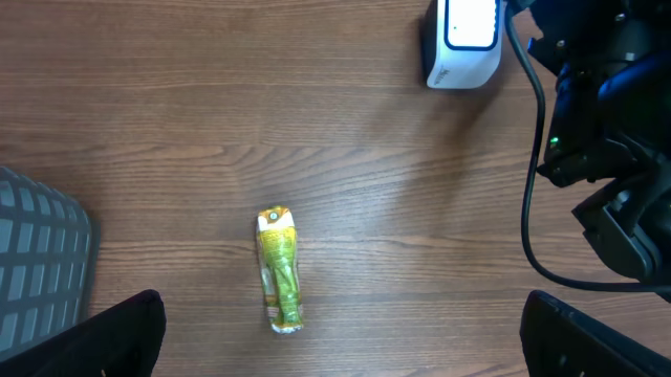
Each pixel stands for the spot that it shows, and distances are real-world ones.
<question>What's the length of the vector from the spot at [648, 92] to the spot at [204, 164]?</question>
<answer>It comes to 42.6cm.</answer>
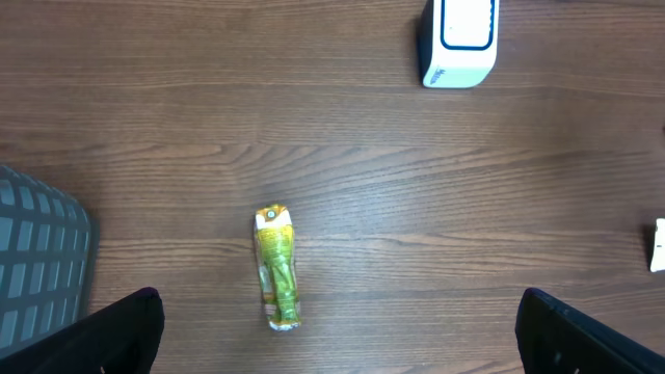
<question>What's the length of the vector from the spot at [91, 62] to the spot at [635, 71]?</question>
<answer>It comes to 83.3cm.</answer>
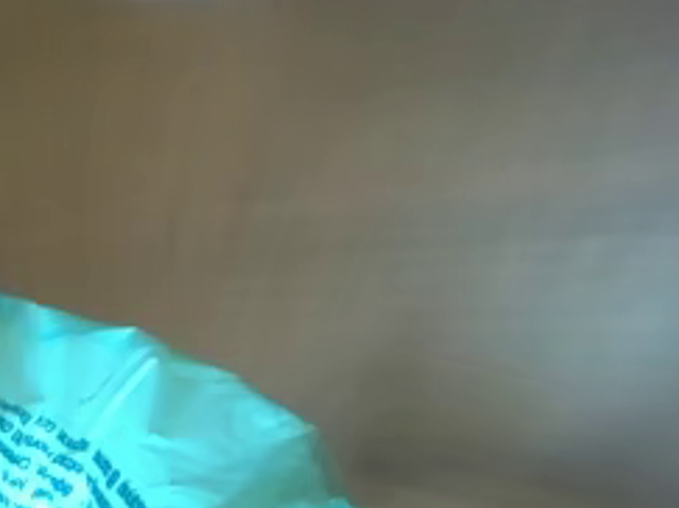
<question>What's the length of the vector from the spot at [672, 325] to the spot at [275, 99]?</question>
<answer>It comes to 18.2cm.</answer>
